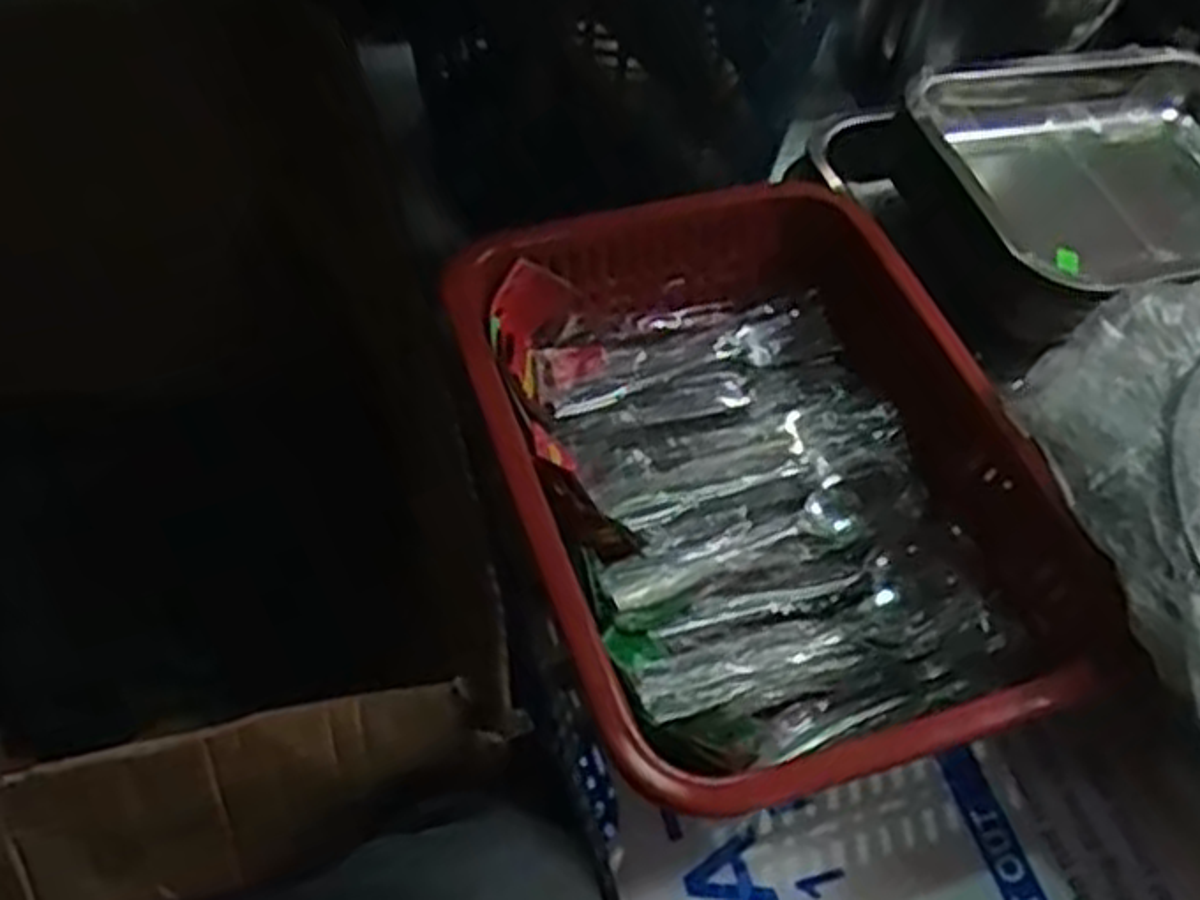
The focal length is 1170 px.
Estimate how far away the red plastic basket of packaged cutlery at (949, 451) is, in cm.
61.4
